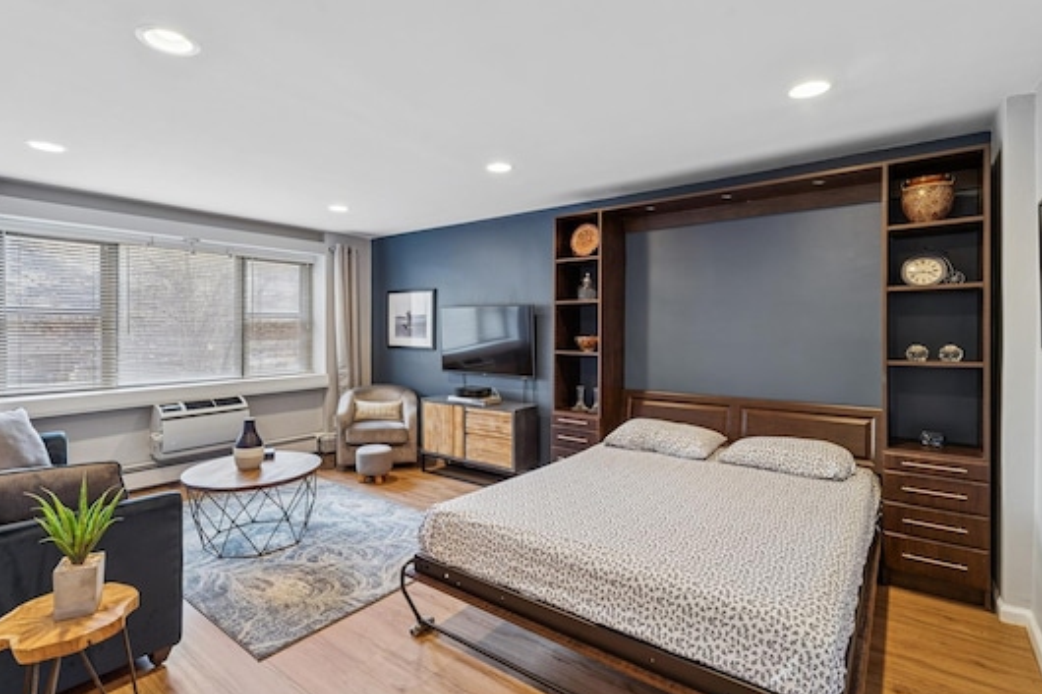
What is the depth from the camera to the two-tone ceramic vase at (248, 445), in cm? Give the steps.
Edges: (245, 419), (253, 471)
Physical size across the line of sight ≈ 35.5 cm
Size in pixels = √((253 - 245)² + (471 - 419)²) = 53 px
Focal length ≈ 530 px
Depth = focal length × physical size / size in pixels = 530 × 35.5 / 53 = 355.0 cm
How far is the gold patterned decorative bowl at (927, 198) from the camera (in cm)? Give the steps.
Edges: (900, 198), (954, 198)
Physical size across the line of sight ≈ 30.5 cm
Size in pixels = 954 - 900 = 54 px
Depth = focal length × physical size / size in pixels = 530 × 30.5 / 54 = 299.4 cm
